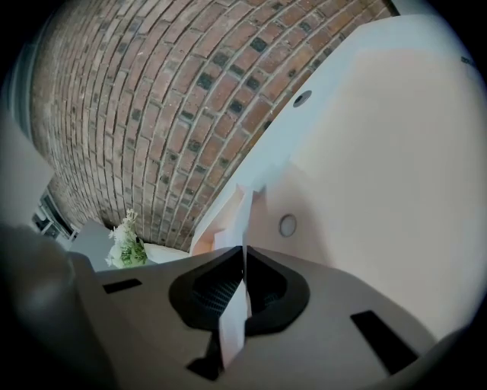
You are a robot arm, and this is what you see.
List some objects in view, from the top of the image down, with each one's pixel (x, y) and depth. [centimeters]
1. round recessed light: [304, 96], 21.8 cm
2. round recessed light: [288, 224], 13.5 cm

